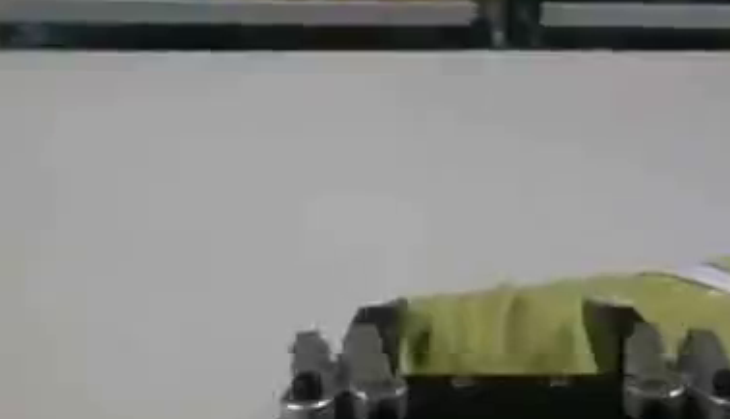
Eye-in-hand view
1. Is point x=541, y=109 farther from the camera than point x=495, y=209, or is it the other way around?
point x=541, y=109
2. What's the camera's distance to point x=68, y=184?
approximately 363 millimeters
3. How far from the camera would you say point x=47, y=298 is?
approximately 278 millimeters
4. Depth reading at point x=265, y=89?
approximately 491 millimeters
